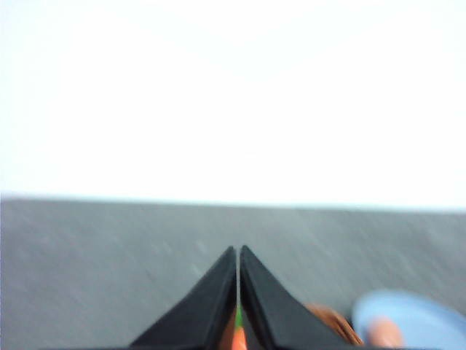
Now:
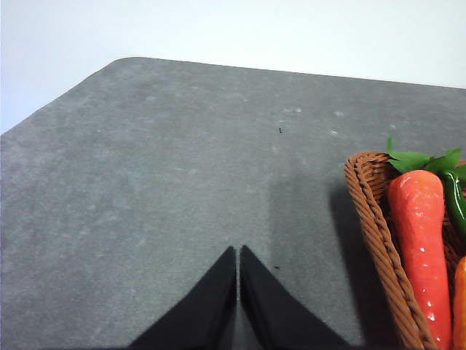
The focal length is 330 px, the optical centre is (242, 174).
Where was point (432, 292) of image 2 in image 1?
out of view
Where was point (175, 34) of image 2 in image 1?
[43, 173]
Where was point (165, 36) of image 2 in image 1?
[32, 175]
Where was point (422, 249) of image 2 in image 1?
out of view
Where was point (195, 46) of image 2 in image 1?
[64, 182]
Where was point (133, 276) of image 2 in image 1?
out of view
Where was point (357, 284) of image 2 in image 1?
out of view
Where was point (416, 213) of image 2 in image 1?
out of view
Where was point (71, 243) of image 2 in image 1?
out of view
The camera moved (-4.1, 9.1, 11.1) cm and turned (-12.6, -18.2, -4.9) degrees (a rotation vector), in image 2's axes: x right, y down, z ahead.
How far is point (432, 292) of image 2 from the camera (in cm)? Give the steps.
Same point in image 1: out of view, so can't triangulate
Depth ~ 21.7 cm
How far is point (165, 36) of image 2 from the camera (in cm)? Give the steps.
Same point in image 1: (32, 175)
Lens distortion: small
Without the rotation = (32, 175) rotated by (12.6, 18.2, 4.9) degrees = (158, 93)
Shift in y = 93 - 36 = 57 px
Pixels from centre = 93 - 174 = -81 px
Depth = (focal length * move down - pixels from centre * move ahead) / shift = (330 * 9.1 - (-81) * 11.1) / 57 = (3003 - (-899.1)) / 57 = 3902.1 / 57 = 68.5 cm
